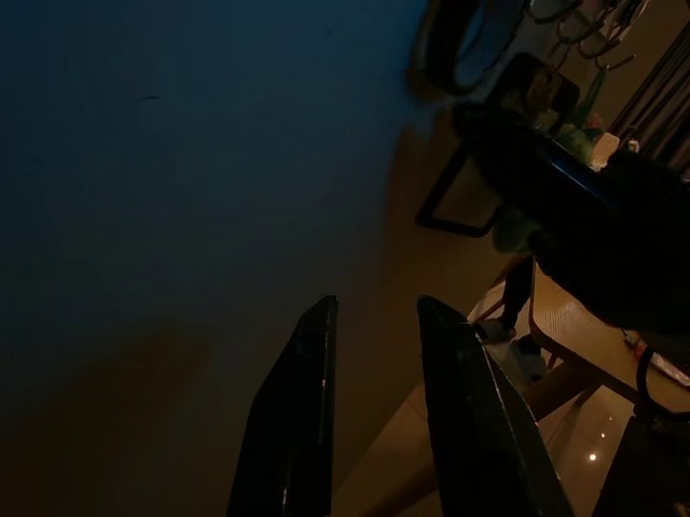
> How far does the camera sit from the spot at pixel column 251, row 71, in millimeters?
About 114 millimeters.
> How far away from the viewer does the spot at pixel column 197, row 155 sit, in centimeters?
Approximately 11.9 centimeters.
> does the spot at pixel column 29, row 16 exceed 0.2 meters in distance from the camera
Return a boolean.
false
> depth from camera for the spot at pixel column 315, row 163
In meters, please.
Close to 0.155 meters.
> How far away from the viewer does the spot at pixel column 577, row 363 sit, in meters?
About 0.526 meters.
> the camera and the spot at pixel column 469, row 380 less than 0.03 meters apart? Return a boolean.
false
